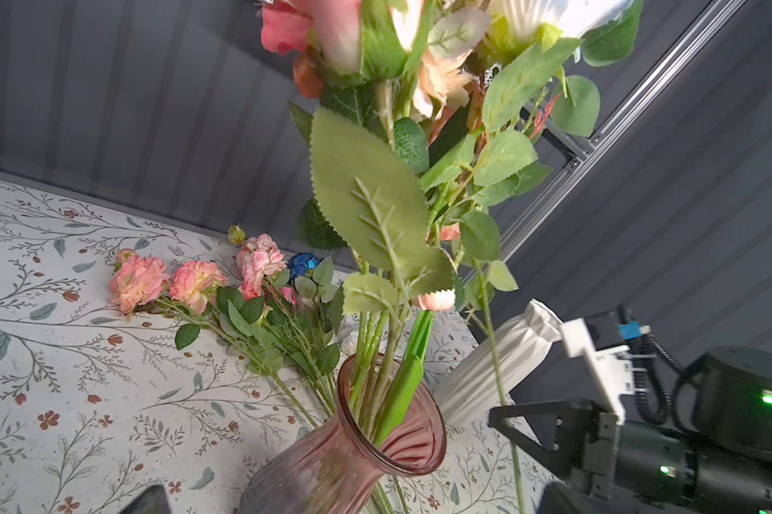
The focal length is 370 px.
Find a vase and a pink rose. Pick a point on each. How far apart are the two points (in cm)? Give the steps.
Vase: pixel (303, 500), depth ≈ 30.4 cm
Pink rose: pixel (195, 278), depth ≈ 48.6 cm
Gap in the image plane ≈ 24.0 cm
Depth gap = 48.6 - 30.4 = 18.2 cm
Total distance = sqrt(gap in the image plane^2 + depth gap^2) = sqrt(24.0^2 + 18.2^2) = 30.1 cm
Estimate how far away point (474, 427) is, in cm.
69.4
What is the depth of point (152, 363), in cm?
43.8
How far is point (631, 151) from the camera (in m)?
0.79
